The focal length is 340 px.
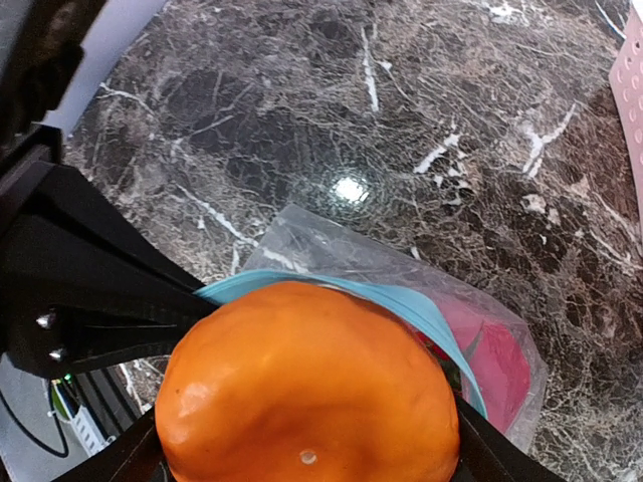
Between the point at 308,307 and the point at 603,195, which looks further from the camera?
the point at 603,195

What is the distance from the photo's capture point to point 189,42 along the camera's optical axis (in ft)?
1.042

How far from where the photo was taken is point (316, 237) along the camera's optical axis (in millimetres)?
226

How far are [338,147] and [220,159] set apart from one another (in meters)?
0.099

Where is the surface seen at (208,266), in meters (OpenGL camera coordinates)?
(-0.079, -0.019, -0.254)

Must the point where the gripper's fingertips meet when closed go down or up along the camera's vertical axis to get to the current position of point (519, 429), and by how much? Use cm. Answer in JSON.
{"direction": "down", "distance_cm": 6.0}

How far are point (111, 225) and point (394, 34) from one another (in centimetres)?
24.3

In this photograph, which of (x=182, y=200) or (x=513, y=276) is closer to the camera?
(x=513, y=276)

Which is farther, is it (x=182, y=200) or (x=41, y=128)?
(x=182, y=200)

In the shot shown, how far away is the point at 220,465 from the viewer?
6.1 centimetres

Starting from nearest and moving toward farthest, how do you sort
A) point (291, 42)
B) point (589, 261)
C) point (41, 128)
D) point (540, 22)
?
point (41, 128) → point (589, 261) → point (540, 22) → point (291, 42)

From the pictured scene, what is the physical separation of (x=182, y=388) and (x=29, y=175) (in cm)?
8.1

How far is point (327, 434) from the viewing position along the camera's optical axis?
6.5 cm

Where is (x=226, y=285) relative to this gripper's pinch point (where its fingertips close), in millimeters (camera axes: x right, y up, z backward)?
(-27, 38, -13)

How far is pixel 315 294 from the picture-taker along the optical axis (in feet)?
0.263

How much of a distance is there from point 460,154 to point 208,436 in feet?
0.671

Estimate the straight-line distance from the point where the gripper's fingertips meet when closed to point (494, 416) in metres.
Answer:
0.131

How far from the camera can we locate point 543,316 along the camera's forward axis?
0.549 ft

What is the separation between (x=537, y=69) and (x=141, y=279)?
265 mm

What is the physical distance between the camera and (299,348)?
0.067 m

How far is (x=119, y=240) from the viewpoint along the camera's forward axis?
93 mm

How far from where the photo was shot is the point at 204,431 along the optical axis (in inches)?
2.42

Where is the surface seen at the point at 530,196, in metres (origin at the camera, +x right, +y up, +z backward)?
(0.134, 0.028, -0.180)

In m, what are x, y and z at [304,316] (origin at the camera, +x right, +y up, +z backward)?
(-0.002, -0.016, -0.072)

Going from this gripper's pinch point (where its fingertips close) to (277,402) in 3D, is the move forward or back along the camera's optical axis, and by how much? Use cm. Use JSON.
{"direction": "back", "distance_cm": 2.9}

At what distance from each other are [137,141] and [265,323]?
0.324 metres

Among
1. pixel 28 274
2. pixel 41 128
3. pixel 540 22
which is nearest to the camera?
pixel 28 274
